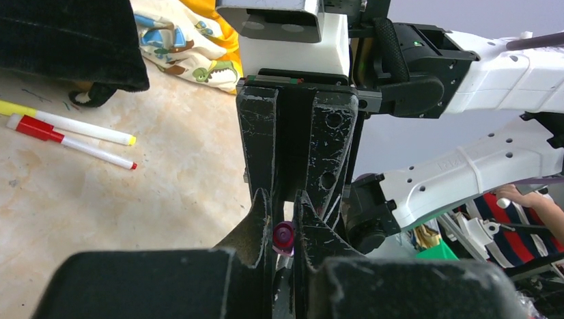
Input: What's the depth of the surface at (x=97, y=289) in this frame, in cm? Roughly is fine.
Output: 3
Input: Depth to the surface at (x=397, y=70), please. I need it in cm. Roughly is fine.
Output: 21
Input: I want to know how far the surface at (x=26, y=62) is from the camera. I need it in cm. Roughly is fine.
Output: 22
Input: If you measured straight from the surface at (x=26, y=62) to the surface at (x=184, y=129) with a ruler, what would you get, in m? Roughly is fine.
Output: 0.21
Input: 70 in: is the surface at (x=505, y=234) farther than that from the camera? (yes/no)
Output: No.
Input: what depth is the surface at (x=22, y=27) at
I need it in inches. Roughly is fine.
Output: 8
